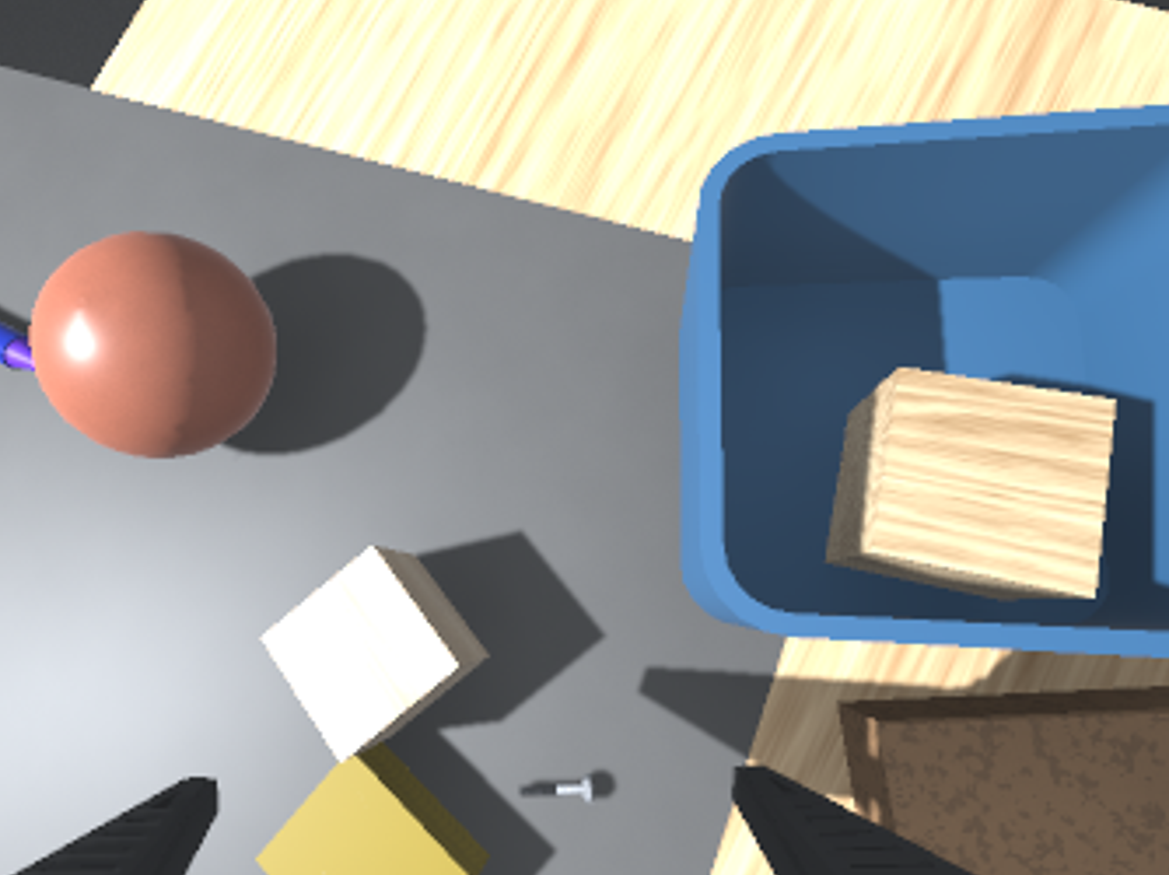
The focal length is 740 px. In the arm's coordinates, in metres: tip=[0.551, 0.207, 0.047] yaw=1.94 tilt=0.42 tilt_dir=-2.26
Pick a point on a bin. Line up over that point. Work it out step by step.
Bin: at (1058, 292)
Where the gripper would land: (535, 721)
Offset right in the image ≈ 0.149 m
Offset up in the image ≈ 0.115 m
Image right, in the arm's axes = (cos(yaw), sin(yaw)) = (cos(1.94), sin(1.94)) = (-0.361, 0.933)
Image up, in the arm's axes = (-sin(yaw), cos(yaw)) = (-0.933, -0.361)
Move = offset right * image right + offset up * image up = 0.149 * (-0.361, 0.933) + 0.115 * (-0.933, -0.361) = (-0.161, 0.098) m
Goal = tip + move = (0.551, 0.207) + (-0.161, 0.098) = (0.390, 0.305) m
Length of the move = sqrt((-0.161)^2 + 0.098^2) = 0.188 m
Lined up before moving (within 0.02 m)? 0.188 >= 0.02, so no
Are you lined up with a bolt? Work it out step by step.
Bolt: at (561, 789)
Where the gripper would land: (535, 721)
Offset right in the image ≈ 0.007 m
Offset up in the image ≈ -0.017 m
Image right, in the arm's axes = (cos(yaw), sin(yaw)) = (cos(1.94), sin(1.94)) = (-0.361, 0.933)
Image up, in the arm's axes = (-sin(yaw), cos(yaw)) = (-0.933, -0.361)
Move = offset right * image right + offset up * image up = 0.007 * (-0.361, 0.933) + (-0.017) * (-0.933, -0.361) = (0.013, 0.013) m
Goal = tip + move = (0.551, 0.207) + (0.013, 0.013) = (0.564, 0.220) m
Length of the move = sqrt(0.013^2 + 0.013^2) = 0.018 m
Lined up (within 0.02 m)? 0.018 < 0.02, so yes
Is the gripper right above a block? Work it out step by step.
Block: at (372, 852)
Where the gripper would land: (535, 721)
Offset right in the image ≈ -0.042 m
Offset up in the image ≈ -0.030 m
Image right, in the arm's axes = (cos(yaw), sin(yaw)) = (cos(1.94), sin(1.94)) = (-0.361, 0.933)
Image up, in the arm's axes = (-sin(yaw), cos(yaw)) = (-0.933, -0.361)
Move = offset right * image right + offset up * image up = -0.042 * (-0.361, 0.933) + (-0.030) * (-0.933, -0.361) = (0.043, -0.028) m
Goal = tip + move = (0.551, 0.207) + (0.043, -0.028) = (0.594, 0.179) m
Length of the move = sqrt(0.043^2 + (-0.028)^2) = 0.051 m
Lined up (within 0.02 m)? 0.051 >= 0.02, so no
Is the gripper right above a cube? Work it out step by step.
Cube: at (372, 649)
Where the gripper would land: (535, 721)
Offset right in the image ≈ -0.036 m
Offset up in the image ≈ 0.023 m
Image right, in the arm's axes = (cos(yaw), sin(yaw)) = (cos(1.94), sin(1.94)) = (-0.361, 0.933)
Image up, in the arm's axes = (-sin(yaw), cos(yaw)) = (-0.933, -0.361)
Move = offset right * image right + offset up * image up = -0.036 * (-0.361, 0.933) + 0.023 * (-0.933, -0.361) = (-0.008, -0.042) m
Goal = tip + move = (0.551, 0.207) + (-0.008, -0.042) = (0.543, 0.165) m
Length of the move = sqrt((-0.008)^2 + (-0.042)^2) = 0.043 m
Lined up (within 0.02 m)? 0.043 >= 0.02, so no
